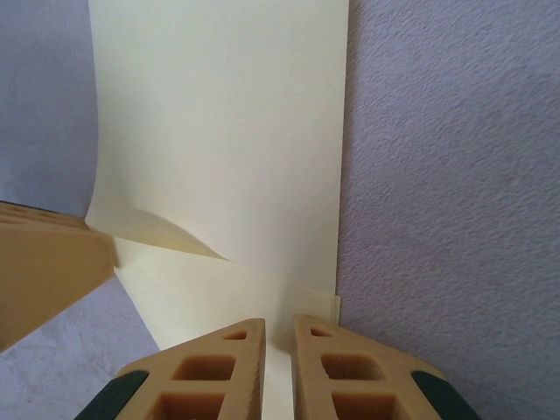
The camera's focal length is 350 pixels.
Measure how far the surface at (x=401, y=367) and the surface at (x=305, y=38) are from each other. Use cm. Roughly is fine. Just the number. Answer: 7
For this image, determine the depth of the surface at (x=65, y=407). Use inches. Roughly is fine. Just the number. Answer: 8
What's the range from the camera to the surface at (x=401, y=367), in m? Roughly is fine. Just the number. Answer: 0.06
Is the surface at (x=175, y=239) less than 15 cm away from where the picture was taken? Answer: yes
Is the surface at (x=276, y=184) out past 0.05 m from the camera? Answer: yes
